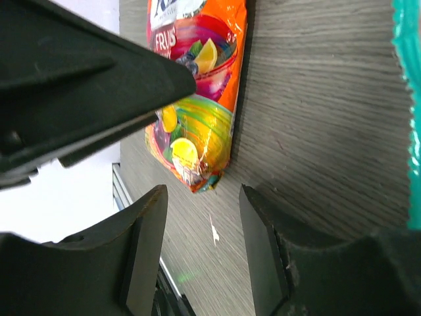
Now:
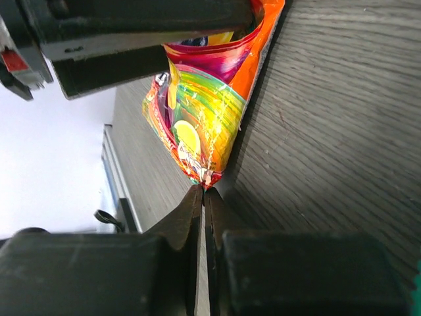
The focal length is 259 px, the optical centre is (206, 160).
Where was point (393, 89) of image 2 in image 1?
[368, 117]
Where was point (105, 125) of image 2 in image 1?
[113, 164]
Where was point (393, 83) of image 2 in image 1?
[366, 113]
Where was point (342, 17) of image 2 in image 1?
[316, 61]
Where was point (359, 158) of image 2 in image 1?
[352, 176]
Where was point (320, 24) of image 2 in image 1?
[300, 67]
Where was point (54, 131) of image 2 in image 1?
[65, 177]
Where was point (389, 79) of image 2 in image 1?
[362, 109]
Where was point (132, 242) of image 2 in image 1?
on the gripper
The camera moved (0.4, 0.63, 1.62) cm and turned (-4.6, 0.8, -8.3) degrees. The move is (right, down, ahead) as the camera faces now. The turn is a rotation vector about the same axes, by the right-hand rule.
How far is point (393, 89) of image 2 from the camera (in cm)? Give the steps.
Match in image 1: (368, 117)
Lens distortion: small
Without the rotation = (368, 117) rotated by (4.6, -0.8, 8.3) degrees = (371, 120)
Parallax in y = 120 - 89 = 31 px
Pixels from centre = 120 - 160 = -40 px
Depth = (focal length × move down - pixels from centre × move ahead) / parallax = (259 × 0.63 - (-40) × 1.62) / 31 = (163.17 - (-64.8)) / 31 = 227.97 / 31 = 7.4 cm
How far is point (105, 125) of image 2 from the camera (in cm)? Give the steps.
Match in image 1: (113, 164)
Lens distortion: small
Without the rotation = (113, 164) rotated by (4.6, -0.8, 8.3) degrees = (110, 129)
Parallax in x = 110 - 105 = 5 px, too small to triangulate
Depth ≈ 51.1 cm
